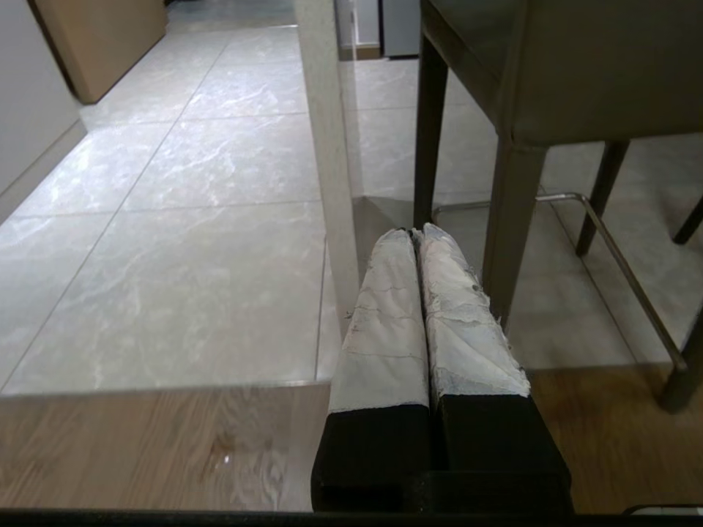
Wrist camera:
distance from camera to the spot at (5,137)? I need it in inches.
55.3 in
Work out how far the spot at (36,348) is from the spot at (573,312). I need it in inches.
44.1 in
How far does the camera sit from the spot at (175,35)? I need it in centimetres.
268.2 cm
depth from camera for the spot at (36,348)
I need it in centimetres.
101.0 cm
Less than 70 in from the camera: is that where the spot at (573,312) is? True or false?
true
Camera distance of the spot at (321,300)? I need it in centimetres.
105.5 cm
